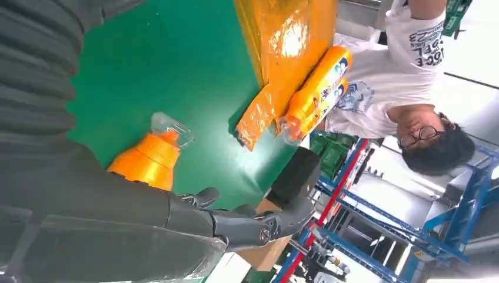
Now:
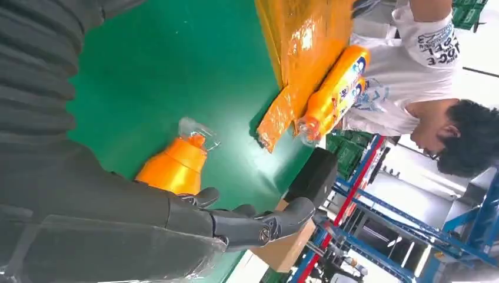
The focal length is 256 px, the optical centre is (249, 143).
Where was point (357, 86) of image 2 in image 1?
[339, 87]
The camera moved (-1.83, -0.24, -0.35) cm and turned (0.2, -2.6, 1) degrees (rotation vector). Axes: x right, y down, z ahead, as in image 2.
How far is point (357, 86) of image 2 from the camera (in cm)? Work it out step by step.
In image 1: (339, 87)
Lens distortion: small
Without the rotation = (339, 87) rotated by (-0.2, 2.6, -1) degrees = (351, 85)
Disparity in x = 351 - 357 = -6 px, too small to triangulate
Depth ≈ 74.2 cm
